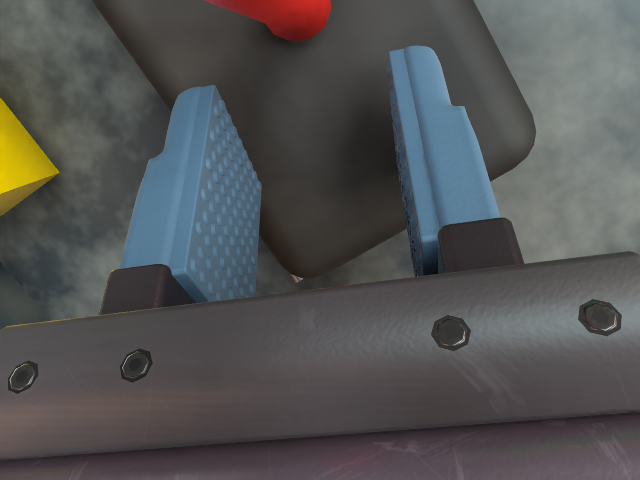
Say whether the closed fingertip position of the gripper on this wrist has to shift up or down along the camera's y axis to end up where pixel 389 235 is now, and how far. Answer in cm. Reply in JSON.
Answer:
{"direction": "down", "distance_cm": 2.8}

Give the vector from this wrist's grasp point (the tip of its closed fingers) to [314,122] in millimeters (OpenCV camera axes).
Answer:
(0, -4, 10)

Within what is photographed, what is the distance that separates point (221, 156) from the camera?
0.371ft

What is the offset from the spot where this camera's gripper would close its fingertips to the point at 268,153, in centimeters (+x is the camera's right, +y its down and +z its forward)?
(-1.4, 0.4, 1.5)

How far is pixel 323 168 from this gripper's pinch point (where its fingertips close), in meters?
0.017

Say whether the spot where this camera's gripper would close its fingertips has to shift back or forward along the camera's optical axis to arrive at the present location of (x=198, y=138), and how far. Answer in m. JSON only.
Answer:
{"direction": "back", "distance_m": 0.023}

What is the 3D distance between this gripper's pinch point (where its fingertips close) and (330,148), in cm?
1.3

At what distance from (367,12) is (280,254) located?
0.242 feet

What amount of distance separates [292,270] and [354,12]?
0.253 ft

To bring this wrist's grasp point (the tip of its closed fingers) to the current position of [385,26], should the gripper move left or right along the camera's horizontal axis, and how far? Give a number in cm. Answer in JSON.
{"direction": "right", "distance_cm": 1.8}

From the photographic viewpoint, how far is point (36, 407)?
2.70 inches

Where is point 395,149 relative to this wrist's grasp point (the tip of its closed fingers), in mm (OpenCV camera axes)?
(21, 5, 2)

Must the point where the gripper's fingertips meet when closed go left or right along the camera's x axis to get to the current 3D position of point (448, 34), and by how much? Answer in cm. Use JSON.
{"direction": "right", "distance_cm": 3.4}

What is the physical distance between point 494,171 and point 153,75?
101mm

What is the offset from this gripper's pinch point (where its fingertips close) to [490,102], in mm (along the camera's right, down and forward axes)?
(47, -8, 5)

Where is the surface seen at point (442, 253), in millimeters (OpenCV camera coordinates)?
(19, 2, 77)

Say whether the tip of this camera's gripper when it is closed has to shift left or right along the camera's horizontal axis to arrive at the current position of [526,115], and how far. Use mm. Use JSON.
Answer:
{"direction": "right", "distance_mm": 58}

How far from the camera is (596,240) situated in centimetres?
18.3

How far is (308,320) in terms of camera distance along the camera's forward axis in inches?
2.66

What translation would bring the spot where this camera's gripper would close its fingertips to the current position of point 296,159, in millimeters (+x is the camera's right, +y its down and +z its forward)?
(-6, 6, 14)
